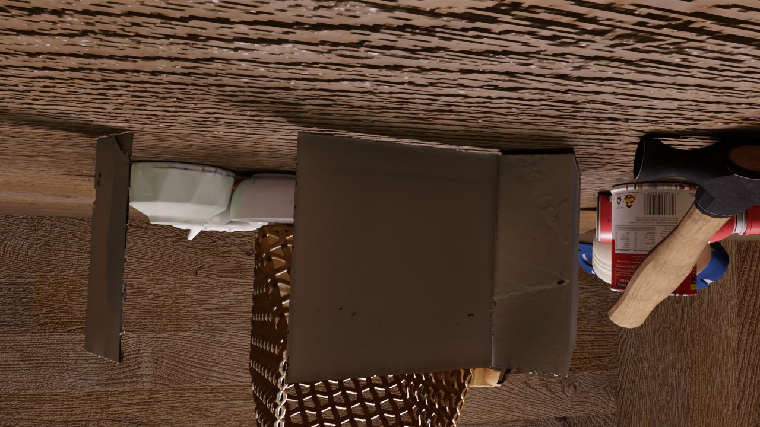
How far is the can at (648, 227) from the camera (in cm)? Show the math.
Edges: (672, 183), (672, 295)
Actual size ≈ 12.4 cm
Apparent size = 295 - 183 = 112 px
Focal length ≈ 540 px
Depth = focal length * actual size / apparent size = 540 * 12.4 / 112 = 59.8 cm
